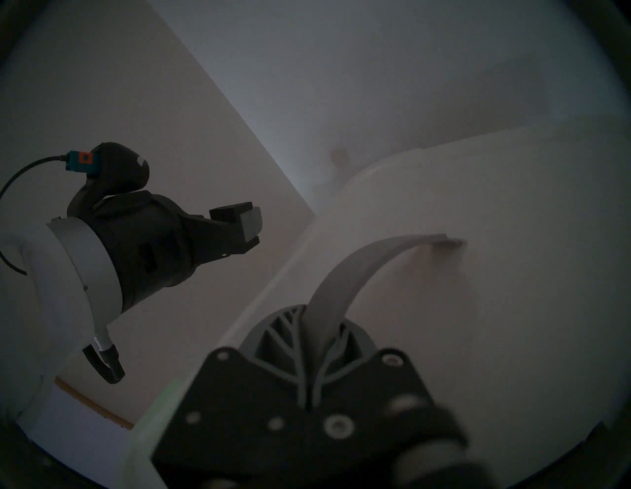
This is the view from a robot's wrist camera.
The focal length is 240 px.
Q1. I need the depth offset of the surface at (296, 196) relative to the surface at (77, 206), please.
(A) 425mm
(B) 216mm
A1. A

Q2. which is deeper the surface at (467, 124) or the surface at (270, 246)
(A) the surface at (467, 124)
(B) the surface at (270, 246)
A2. B

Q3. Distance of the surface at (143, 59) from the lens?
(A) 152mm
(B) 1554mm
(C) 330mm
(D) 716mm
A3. C

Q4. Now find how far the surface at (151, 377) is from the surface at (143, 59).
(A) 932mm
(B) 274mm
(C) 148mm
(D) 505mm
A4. D

